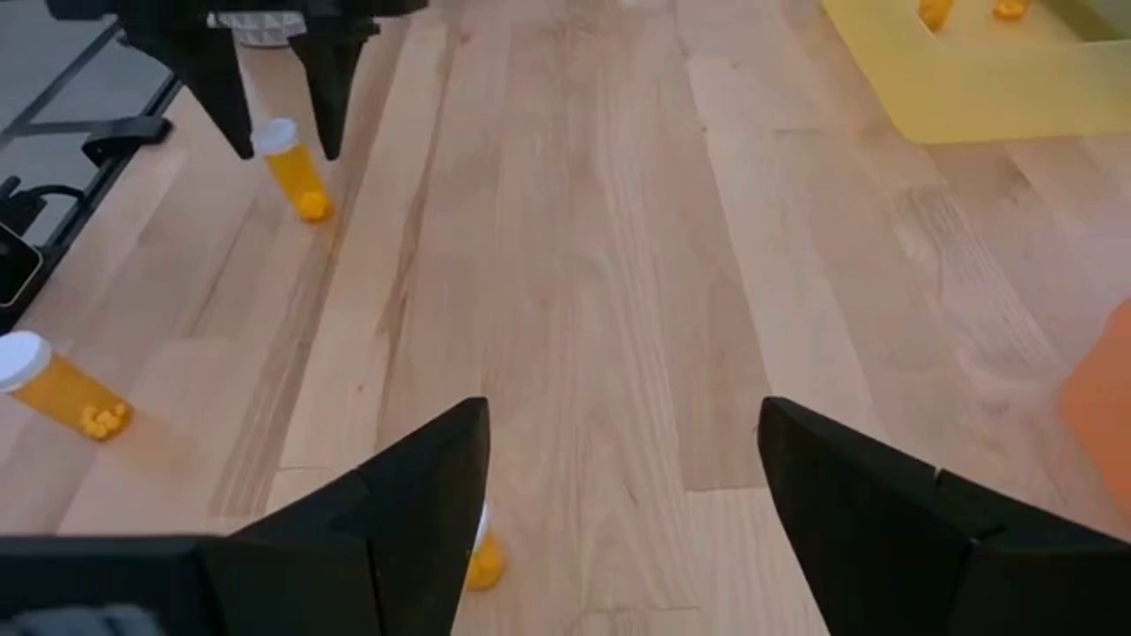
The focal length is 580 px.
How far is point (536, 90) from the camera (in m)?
0.44
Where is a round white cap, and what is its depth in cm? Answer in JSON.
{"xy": [25, 350], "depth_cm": 23.8}
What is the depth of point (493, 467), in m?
0.26
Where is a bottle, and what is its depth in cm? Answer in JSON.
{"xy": [45, 380], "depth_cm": 24.3}
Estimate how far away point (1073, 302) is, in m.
0.29
